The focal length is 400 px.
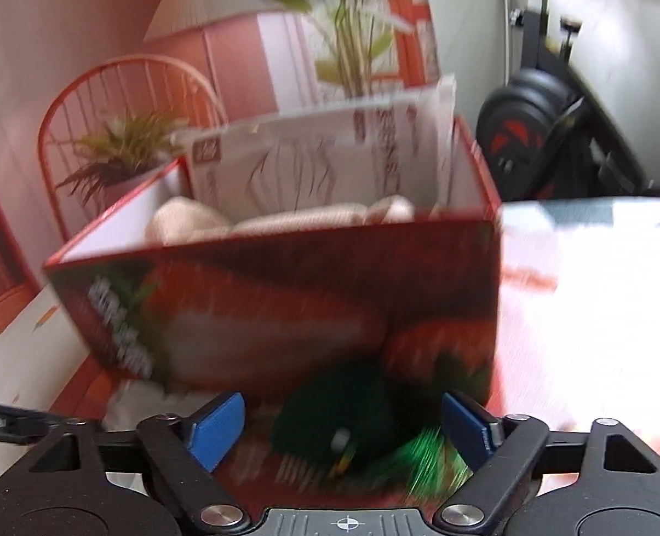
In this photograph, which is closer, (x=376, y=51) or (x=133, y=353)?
(x=133, y=353)

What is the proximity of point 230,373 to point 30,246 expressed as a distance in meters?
0.828

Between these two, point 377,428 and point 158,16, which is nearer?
point 377,428

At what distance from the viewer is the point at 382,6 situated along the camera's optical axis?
2.576 feet

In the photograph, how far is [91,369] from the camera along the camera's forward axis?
362 mm

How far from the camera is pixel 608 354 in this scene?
0.799 feet

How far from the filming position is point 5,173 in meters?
0.688

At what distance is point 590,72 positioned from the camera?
0.981m

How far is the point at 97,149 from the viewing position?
753 millimetres

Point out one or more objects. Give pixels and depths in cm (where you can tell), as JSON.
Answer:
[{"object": "red box", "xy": [308, 300], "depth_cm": 22.0}, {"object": "flat white printed packet", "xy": [330, 158], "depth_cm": 37.8}, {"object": "beige cloth roll", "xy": [276, 221]}, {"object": "exercise bike", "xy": [554, 125], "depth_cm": 87.4}]

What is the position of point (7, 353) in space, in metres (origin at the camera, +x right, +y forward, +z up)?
(-0.445, 0.426, -0.106)

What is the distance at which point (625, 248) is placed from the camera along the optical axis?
0.346 meters

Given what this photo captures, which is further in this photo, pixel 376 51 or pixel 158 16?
pixel 376 51

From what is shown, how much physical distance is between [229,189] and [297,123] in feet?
0.311

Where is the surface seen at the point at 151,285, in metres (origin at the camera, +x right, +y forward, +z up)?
(-0.112, 0.240, -0.010)

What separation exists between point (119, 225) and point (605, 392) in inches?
16.59

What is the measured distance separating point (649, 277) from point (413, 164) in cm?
25.3

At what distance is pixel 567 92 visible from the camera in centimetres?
82.9
